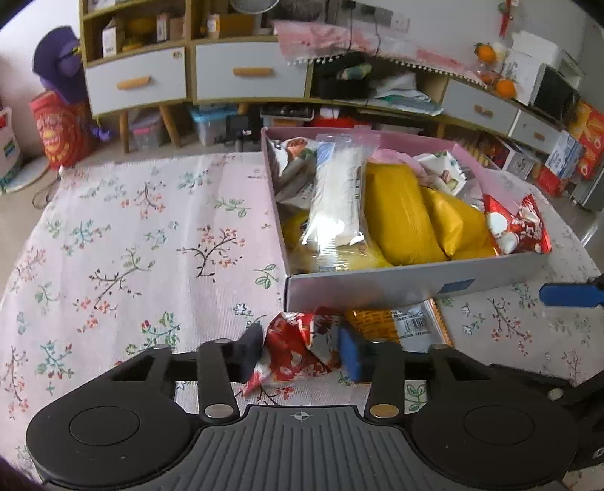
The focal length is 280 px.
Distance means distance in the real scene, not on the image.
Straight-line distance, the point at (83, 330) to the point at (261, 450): 18.5 cm.
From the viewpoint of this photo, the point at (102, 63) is 56.3 cm away.
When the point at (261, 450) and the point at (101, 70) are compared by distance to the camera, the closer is the point at (261, 450).
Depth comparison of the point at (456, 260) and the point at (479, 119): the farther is the point at (479, 119).
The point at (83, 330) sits 15.4 cm from the camera.
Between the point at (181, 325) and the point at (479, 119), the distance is 135.6 cm.
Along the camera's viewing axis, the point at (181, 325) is 17.0 cm out.
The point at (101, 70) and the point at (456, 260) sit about 106.6 cm from each other.
